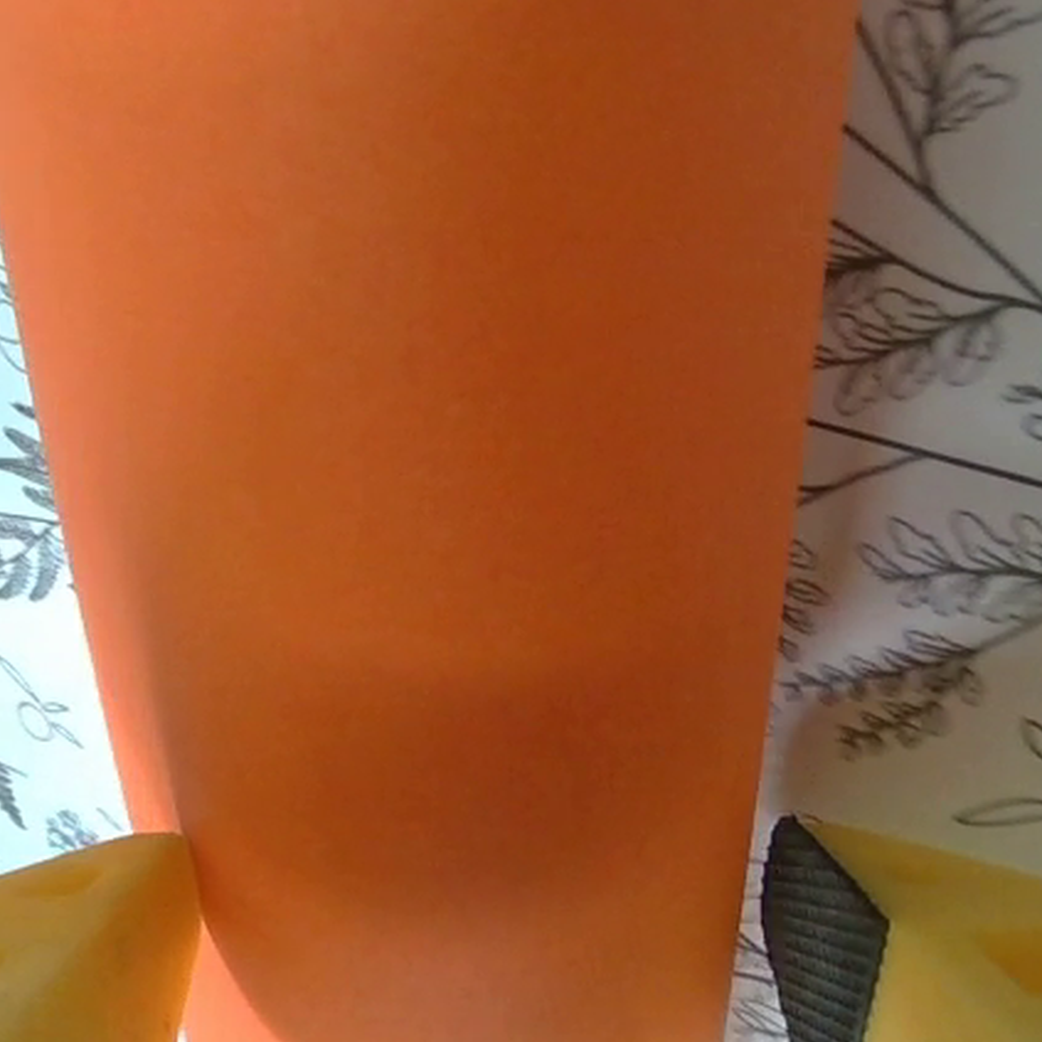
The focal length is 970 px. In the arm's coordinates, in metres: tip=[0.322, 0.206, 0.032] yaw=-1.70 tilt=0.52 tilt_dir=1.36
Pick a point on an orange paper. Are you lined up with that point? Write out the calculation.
Orange paper: at (415, 222)
Where the gripper would land: (487, 870)
Offset right in the image ~ 0.000 m
Offset up in the image ~ 0.062 m
Image right, in the arm's axes = (cos(yaw), sin(yaw)) = (cos(-1.70), sin(-1.70)) = (-0.129, -0.992)
Image up, in the arm's axes = (-sin(yaw), cos(yaw)) = (0.992, -0.129)
Move = offset right * image right + offset up * image up = 0.000 * (-0.129, -0.992) + 0.062 * (0.992, -0.129) = (0.062, -0.008) m
Target = tip + move = (0.322, 0.206) + (0.062, -0.008) = (0.384, 0.198) m
Distance to move = sqrt(0.062**2 + (-0.008)**2) = 0.063 m
Lined up (within 0.02 m)? 0.063 >= 0.02, so no
